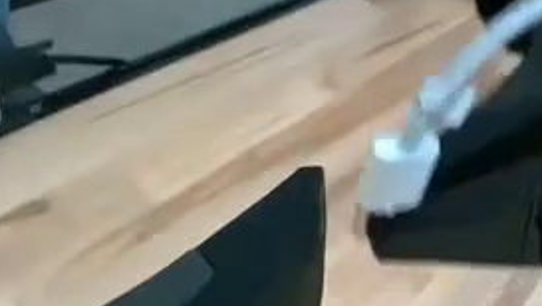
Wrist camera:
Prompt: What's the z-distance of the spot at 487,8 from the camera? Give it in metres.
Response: 0.223 m.

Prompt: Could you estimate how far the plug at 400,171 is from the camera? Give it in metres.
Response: 0.136 m.

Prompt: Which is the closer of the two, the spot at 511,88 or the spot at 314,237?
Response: The spot at 314,237.

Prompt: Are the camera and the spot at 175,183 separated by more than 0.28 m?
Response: Yes.

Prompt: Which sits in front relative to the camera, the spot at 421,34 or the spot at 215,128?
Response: The spot at 215,128.

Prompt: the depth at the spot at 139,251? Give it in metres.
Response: 0.333 m.

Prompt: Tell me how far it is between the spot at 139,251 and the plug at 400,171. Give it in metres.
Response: 0.221 m.

